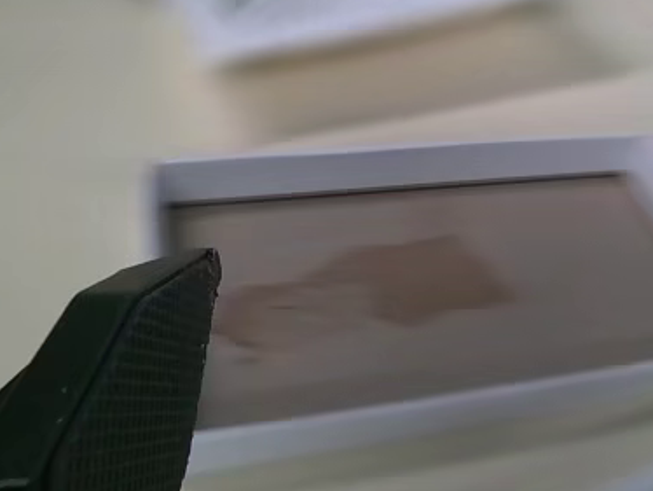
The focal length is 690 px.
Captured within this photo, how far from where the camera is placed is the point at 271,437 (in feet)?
0.57

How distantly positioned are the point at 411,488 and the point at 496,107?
160 millimetres

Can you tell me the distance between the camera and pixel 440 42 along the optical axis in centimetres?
29.5

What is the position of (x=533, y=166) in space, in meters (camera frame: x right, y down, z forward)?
(0.075, -0.029, 0.244)

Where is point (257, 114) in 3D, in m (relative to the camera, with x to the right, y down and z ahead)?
(-0.025, -0.049, 0.258)

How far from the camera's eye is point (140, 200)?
22.5cm

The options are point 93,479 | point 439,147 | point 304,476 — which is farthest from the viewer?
point 439,147

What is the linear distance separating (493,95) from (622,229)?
80mm

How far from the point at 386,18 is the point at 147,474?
0.26 m

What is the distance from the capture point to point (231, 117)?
0.26 metres

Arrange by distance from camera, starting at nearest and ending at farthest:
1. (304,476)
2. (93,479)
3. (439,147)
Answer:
(93,479), (304,476), (439,147)

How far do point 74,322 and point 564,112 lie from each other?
23.7 cm

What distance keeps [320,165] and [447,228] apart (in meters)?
0.05

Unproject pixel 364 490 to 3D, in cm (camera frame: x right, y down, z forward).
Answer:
(0.9, 5.9, 16.7)

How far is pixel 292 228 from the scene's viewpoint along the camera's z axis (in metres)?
0.22

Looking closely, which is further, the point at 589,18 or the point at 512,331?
the point at 589,18

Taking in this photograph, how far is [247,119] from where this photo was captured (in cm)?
25.6

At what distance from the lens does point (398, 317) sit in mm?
200

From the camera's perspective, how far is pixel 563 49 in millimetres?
298

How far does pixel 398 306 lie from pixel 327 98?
101 mm

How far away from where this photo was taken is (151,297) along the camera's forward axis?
8.0cm

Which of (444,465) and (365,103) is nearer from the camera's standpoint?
(444,465)
